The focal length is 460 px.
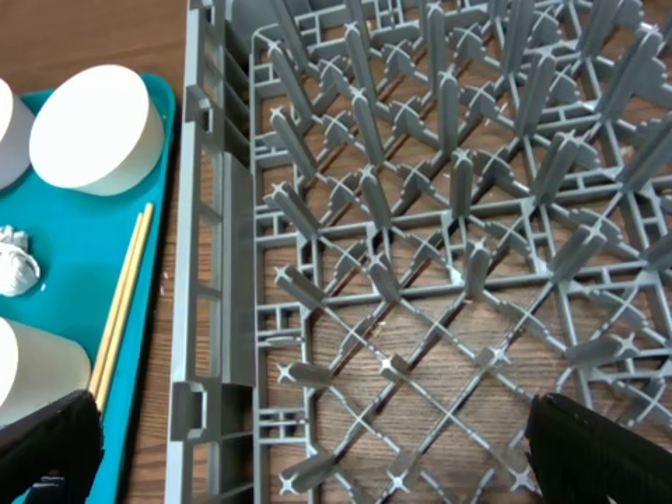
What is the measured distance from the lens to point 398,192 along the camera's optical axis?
1.116ft

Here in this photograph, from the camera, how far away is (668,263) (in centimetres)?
26.4

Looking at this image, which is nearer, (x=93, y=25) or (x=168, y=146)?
(x=168, y=146)

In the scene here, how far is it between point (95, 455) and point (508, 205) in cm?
28.2

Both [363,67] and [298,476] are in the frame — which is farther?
[363,67]

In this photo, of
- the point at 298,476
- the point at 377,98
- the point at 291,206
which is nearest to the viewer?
the point at 298,476

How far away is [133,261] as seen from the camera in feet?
1.227

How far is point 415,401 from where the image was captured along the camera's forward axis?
0.970ft

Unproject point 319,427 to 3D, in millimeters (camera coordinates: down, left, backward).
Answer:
(117, 11, -302)

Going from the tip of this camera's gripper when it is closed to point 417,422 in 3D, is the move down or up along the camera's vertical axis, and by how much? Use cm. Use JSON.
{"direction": "down", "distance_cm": 7.4}

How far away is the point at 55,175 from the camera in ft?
1.203

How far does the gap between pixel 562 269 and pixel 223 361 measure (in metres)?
0.206

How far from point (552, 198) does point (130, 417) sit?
337mm

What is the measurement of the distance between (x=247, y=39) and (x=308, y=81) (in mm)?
64

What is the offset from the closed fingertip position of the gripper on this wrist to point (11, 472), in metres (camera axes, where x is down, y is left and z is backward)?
(-0.001, 0.044, 0.029)

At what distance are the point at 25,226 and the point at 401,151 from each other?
0.357 m

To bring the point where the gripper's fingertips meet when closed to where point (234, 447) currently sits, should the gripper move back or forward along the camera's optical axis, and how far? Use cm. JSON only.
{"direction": "forward", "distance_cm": 18.4}

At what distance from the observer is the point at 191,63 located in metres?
0.298

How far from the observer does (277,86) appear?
385mm

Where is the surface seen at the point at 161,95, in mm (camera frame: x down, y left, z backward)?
(-147, 165, -420)

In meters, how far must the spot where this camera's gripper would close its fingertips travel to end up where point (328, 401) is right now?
0.221

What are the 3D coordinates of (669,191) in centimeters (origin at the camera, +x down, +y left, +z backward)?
(-3.9, -21.4, -29.9)

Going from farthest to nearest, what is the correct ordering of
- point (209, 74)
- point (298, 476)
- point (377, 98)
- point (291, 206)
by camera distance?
point (377, 98) → point (209, 74) → point (291, 206) → point (298, 476)

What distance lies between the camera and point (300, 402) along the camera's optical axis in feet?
1.014

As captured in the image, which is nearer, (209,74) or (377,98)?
(209,74)

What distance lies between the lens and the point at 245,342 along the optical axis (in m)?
0.303

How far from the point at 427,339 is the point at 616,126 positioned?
19.0cm
